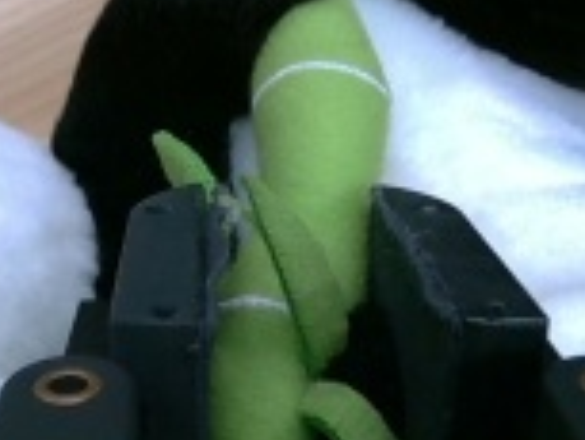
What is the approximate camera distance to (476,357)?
7.9 cm

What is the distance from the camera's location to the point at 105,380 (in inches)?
2.81

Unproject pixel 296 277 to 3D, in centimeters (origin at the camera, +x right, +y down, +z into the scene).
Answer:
(0.0, 0.7, 10.3)

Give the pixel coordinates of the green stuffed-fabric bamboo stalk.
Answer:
(311, 170)

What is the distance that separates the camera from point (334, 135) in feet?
0.408

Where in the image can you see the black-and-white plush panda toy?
(544,151)

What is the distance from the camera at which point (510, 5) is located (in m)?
0.160

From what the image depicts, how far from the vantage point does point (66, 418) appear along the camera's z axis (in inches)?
2.61

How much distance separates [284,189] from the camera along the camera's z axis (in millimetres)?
120

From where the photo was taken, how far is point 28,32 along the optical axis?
0.245 meters

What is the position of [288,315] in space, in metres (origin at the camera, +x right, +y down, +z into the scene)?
(-0.001, 0.012, 0.101)

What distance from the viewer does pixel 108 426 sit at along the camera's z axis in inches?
2.58
